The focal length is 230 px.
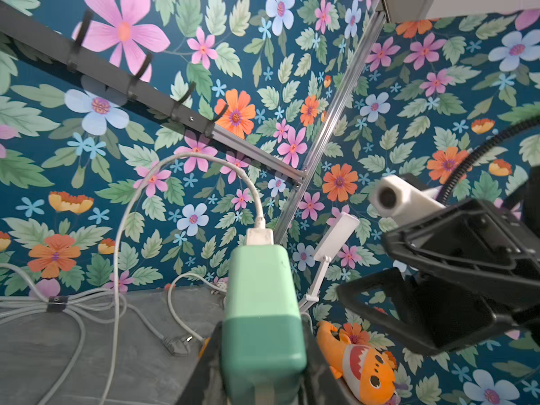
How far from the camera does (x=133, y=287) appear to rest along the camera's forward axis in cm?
52.2

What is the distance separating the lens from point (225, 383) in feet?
0.23

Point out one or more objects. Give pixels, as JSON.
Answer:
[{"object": "white cable", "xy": [260, 235]}, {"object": "mint-green charger plug", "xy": [263, 301]}]

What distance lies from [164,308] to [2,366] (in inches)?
9.80

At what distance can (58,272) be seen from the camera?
0.41 metres

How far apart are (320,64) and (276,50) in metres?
0.18

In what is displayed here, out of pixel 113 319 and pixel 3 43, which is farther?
pixel 113 319

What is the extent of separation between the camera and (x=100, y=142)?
15.17 inches

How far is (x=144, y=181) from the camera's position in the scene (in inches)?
17.88

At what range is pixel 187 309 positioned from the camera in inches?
21.28

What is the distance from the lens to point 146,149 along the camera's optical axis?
1.444 feet

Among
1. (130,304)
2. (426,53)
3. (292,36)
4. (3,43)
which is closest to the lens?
(3,43)

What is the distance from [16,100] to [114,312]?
35.7 centimetres

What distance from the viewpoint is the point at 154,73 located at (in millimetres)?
390

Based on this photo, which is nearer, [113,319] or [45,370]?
[45,370]

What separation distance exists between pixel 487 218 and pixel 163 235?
0.55 metres

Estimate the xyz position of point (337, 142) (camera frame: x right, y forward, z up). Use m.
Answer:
(0.231, 0.781, 0.191)

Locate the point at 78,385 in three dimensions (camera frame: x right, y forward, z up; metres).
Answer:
(-0.269, 0.311, -0.241)
